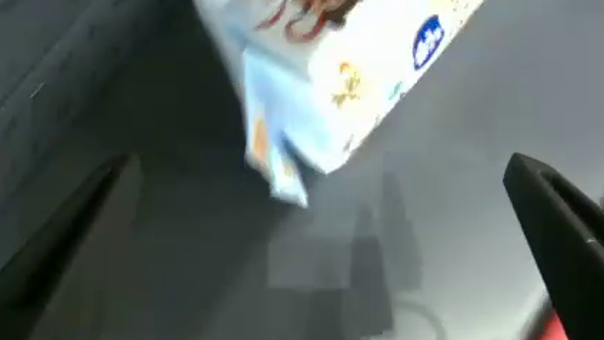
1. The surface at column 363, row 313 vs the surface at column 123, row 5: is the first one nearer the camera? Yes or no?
yes
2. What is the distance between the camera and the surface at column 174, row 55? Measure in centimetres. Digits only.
29.8
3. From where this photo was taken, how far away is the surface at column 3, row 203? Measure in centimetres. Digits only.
27.1
